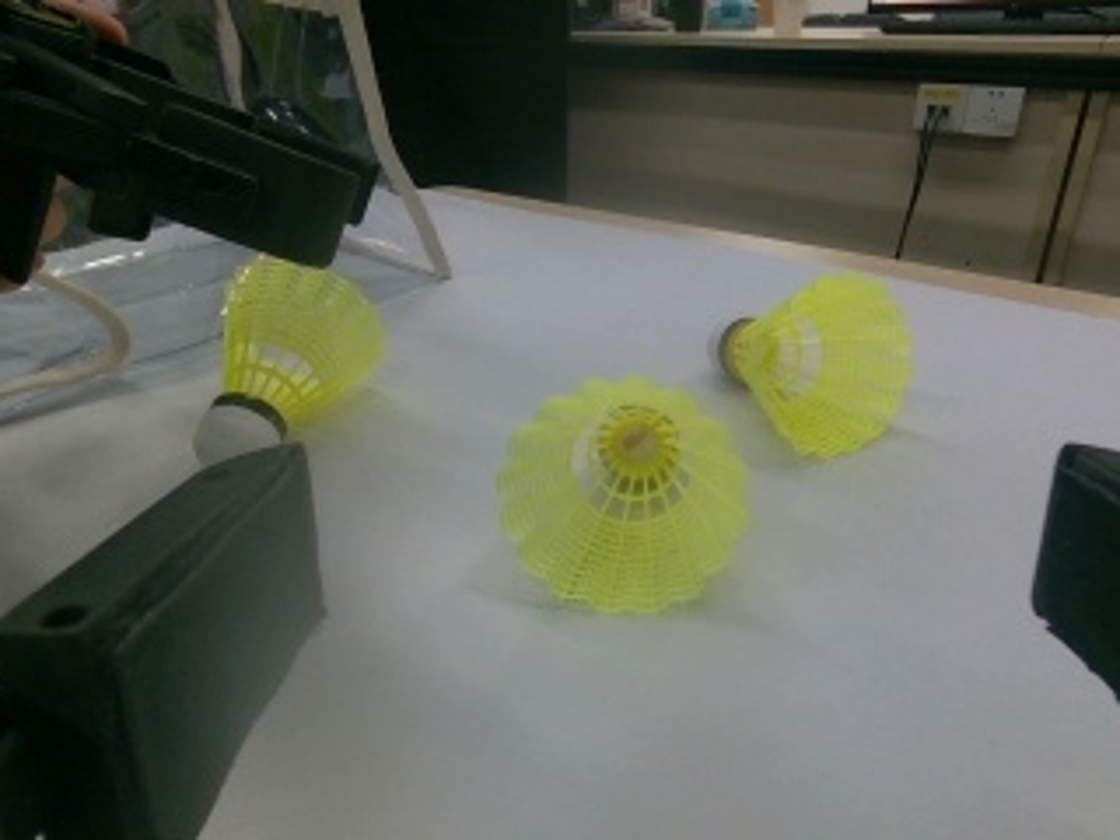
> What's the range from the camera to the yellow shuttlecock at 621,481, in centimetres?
About 24.3 cm
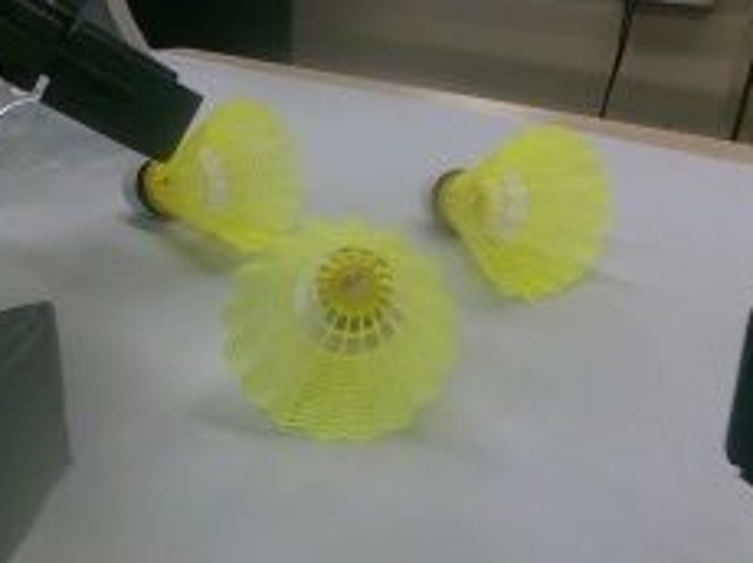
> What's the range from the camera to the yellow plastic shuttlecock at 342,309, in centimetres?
About 24.5 cm
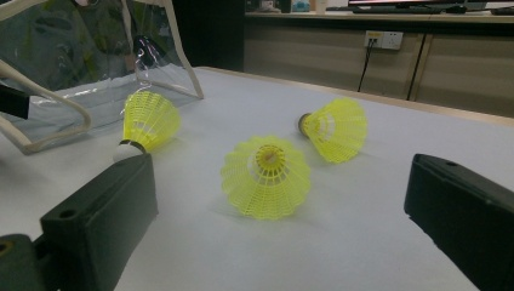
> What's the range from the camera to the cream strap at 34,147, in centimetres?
About 28.9 cm
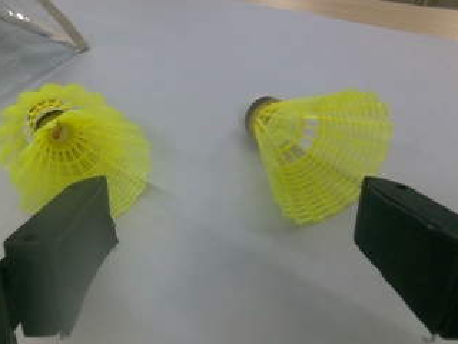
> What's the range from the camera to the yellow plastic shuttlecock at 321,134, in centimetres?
About 16.9 cm
